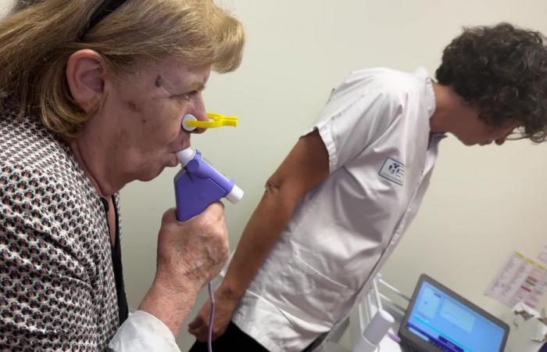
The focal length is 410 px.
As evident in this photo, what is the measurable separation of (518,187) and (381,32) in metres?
0.92

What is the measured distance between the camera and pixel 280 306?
1.22m

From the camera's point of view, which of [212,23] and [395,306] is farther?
[395,306]

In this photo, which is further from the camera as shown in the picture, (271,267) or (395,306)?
(395,306)

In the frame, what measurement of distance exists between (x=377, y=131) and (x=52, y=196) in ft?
2.65

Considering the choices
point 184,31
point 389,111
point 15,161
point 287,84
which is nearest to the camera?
point 15,161

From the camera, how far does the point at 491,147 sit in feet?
5.81

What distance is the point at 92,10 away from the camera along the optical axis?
0.58 metres

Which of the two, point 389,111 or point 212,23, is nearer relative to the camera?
point 212,23

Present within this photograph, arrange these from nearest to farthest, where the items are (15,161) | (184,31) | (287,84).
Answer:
(15,161)
(184,31)
(287,84)

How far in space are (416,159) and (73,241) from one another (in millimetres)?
957

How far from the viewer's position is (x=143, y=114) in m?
0.62

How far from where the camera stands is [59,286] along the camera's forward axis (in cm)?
52

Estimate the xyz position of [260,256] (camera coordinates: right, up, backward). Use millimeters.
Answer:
(-37, -231, -1183)

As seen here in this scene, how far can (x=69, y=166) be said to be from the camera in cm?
58

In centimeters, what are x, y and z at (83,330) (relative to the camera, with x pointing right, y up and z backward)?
(-26, -21, -58)

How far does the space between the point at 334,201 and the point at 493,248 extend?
113cm

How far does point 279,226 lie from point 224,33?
24.1 inches

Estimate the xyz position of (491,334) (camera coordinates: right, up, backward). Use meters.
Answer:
(0.85, -0.62, -1.62)

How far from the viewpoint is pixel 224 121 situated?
2.47 ft

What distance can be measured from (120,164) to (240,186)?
40.9 inches

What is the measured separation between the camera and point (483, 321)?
1.62m

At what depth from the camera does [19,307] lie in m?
0.49
